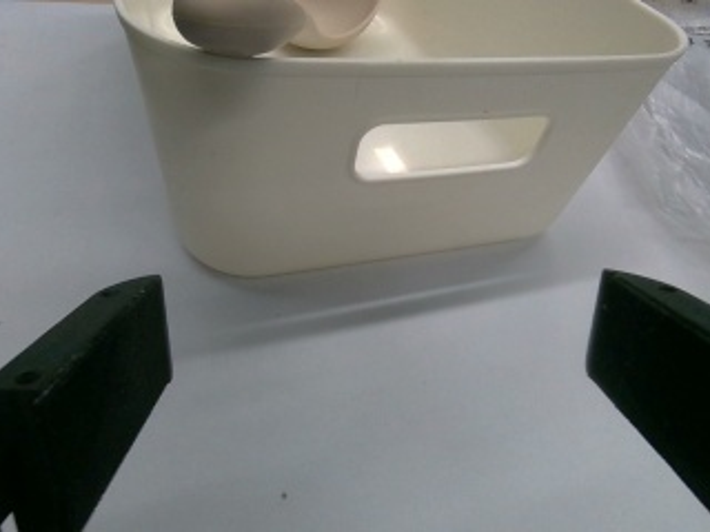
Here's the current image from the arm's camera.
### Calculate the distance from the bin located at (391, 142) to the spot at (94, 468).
Best guess: 23.5 centimeters.

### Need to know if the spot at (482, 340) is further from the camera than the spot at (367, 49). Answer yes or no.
no

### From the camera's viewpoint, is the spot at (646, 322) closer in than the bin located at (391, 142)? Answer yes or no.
yes

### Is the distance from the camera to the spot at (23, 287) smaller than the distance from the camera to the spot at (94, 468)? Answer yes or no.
no

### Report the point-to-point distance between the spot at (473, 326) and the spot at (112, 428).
roughly 15.4 centimeters

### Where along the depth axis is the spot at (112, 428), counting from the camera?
About 7.2 centimeters.

